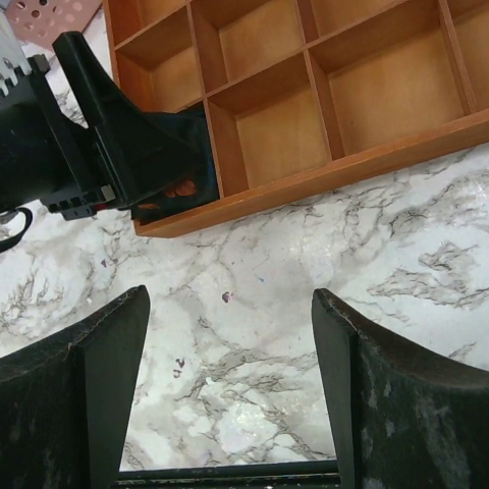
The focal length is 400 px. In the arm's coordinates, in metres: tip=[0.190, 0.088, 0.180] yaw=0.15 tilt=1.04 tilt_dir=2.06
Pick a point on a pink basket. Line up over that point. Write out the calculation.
Pink basket: pixel (38, 20)
Where the gripper would land: (349, 287)
Error right in the picture: about -0.297 m
Error up in the picture: about 0.277 m
Picture right, in the arm's axes = (cos(yaw), sin(yaw)) = (cos(0.15), sin(0.15)) = (0.989, 0.149)
Picture up, in the arm's axes = (-sin(yaw), cos(yaw)) = (-0.149, 0.989)
Move = error right * picture right + error up * picture up = -0.297 * (0.989, 0.149) + 0.277 * (-0.149, 0.989) = (-0.335, 0.230) m
Target = tip + move = (0.190, 0.088) + (-0.335, 0.230) = (-0.145, 0.318) m
Distance to move = sqrt((-0.335)^2 + 0.230^2) = 0.406 m
Lined up before moving (within 0.02 m)? 0.406 >= 0.02, so no
